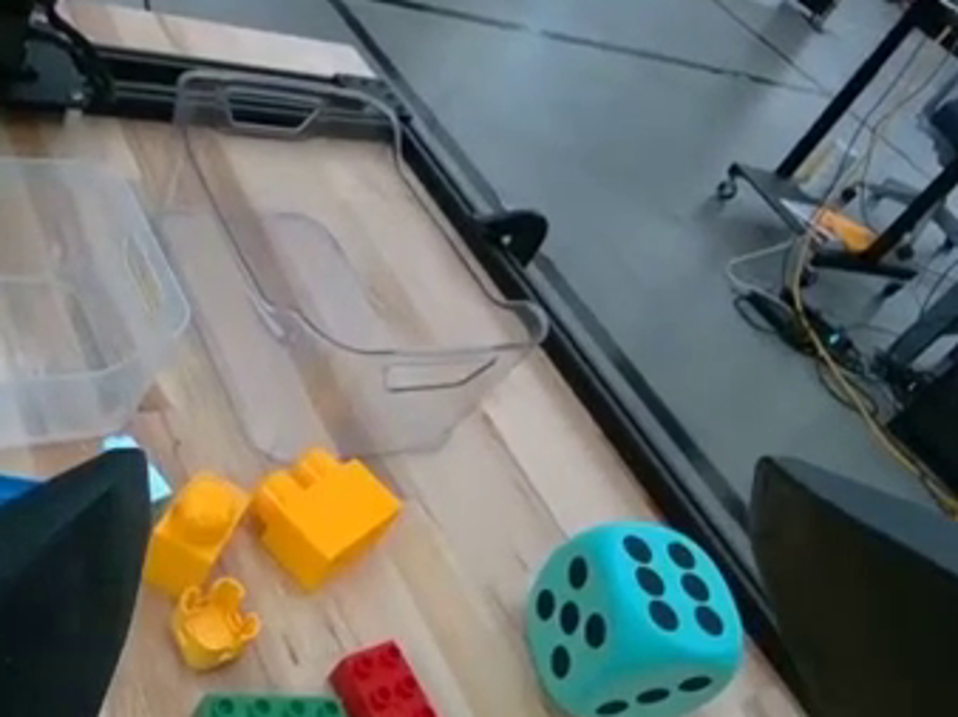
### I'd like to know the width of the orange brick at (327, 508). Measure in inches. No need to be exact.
About 3 inches

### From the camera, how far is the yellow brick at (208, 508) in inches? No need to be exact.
About 17 inches

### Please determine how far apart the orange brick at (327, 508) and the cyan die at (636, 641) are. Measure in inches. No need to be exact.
About 7 inches

